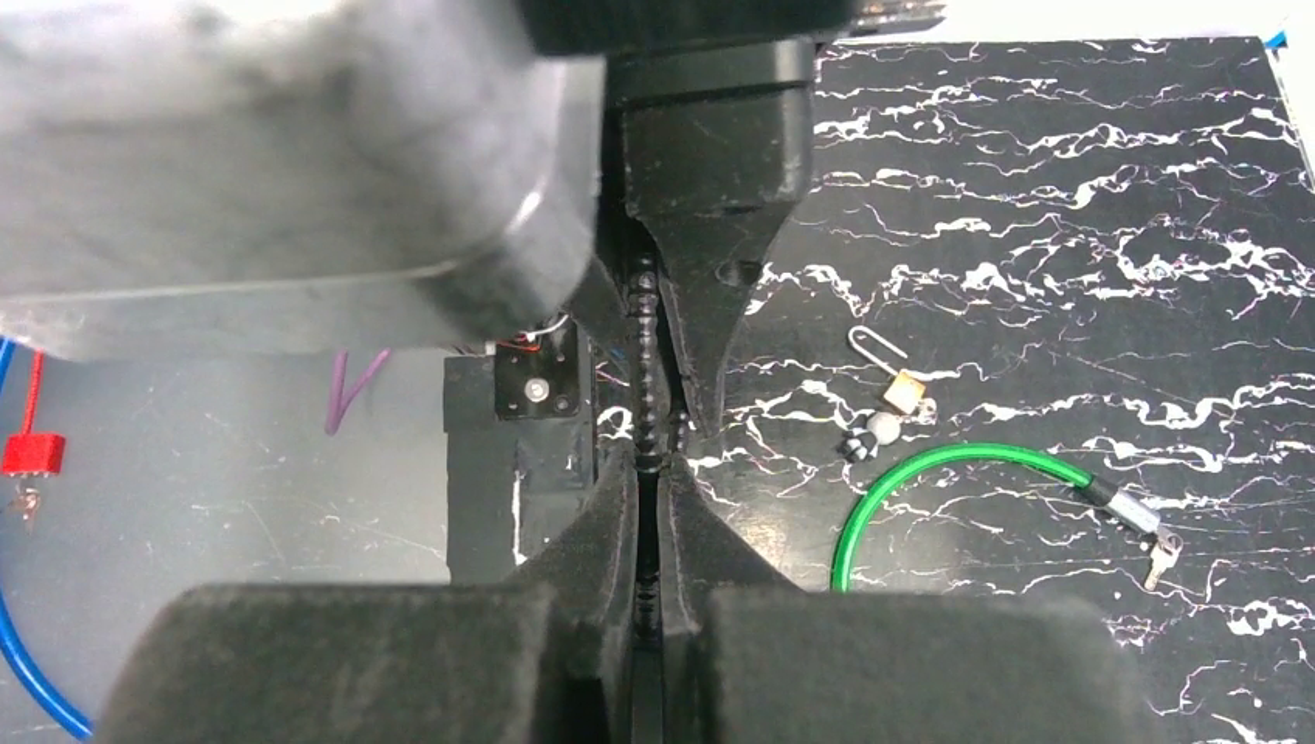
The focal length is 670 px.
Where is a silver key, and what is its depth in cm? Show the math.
Position in the image: (1166, 549)
Edges: (1148, 591), (1172, 534)
Size in pixels = √((1172 - 1148)² + (591 - 534)²) = 62 px
Real size ≈ 5.2 cm
Depth = focal length × real size / size in pixels = 670 × 5.2 / 62 = 56.2 cm
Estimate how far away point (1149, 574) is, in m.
0.542
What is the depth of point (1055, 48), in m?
0.679
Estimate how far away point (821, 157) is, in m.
0.635
